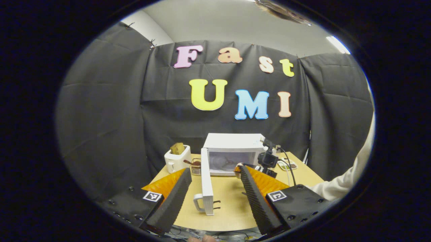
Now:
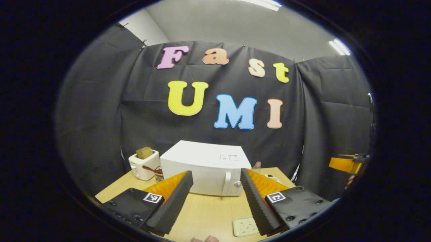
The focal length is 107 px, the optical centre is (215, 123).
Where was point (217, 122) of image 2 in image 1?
[237, 114]
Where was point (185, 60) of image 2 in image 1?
[201, 59]
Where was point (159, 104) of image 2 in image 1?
[182, 101]
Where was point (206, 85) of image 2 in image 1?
[225, 82]
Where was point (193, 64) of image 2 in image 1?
[210, 63]
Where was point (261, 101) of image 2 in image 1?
[272, 94]
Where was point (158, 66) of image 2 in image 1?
[175, 66]
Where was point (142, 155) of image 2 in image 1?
[177, 151]
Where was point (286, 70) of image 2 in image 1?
[291, 66]
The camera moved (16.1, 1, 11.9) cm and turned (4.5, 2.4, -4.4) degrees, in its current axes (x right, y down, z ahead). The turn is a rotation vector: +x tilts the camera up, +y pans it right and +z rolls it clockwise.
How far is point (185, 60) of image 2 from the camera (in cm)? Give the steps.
Match in image 1: (201, 59)
Lens distortion: too large to triangulate
Estimated depth ~ 84.6 cm
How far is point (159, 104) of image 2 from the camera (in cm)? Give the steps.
Match in image 1: (182, 101)
Lens distortion: too large to triangulate
Estimated depth ~ 82.9 cm
